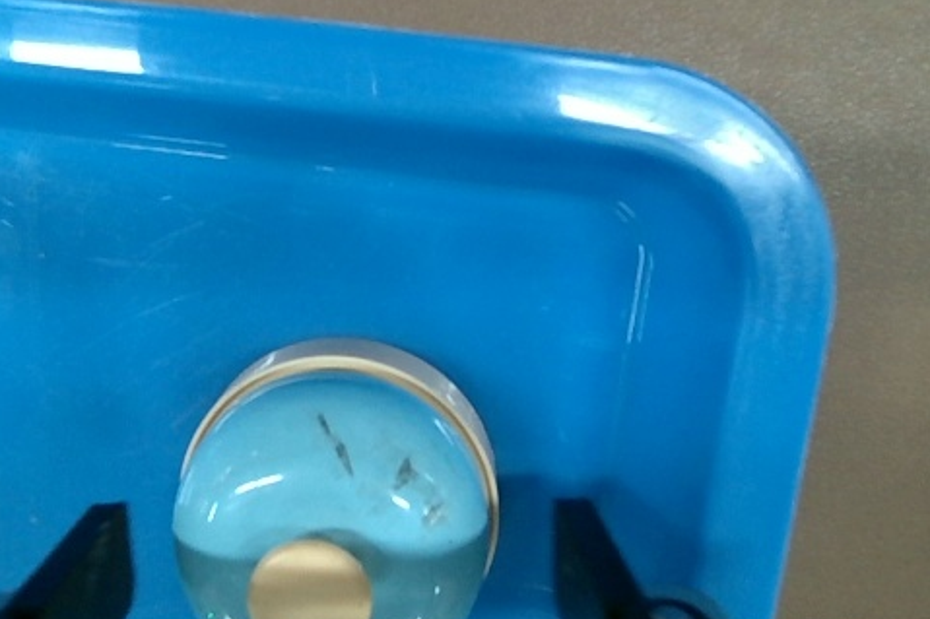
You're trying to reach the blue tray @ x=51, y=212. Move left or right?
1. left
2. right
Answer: 1.
